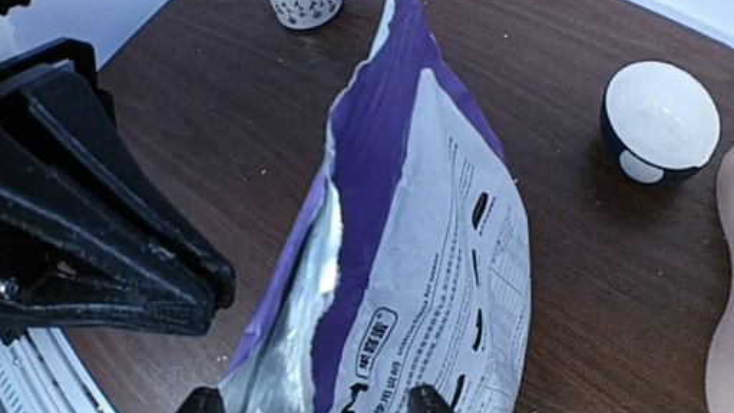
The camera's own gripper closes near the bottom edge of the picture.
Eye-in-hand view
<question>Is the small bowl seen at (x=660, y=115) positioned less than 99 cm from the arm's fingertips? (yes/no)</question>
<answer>yes</answer>
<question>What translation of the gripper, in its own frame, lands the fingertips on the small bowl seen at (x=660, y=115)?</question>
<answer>right by 33.0 cm; down by 3.4 cm; forward by 29.2 cm</answer>
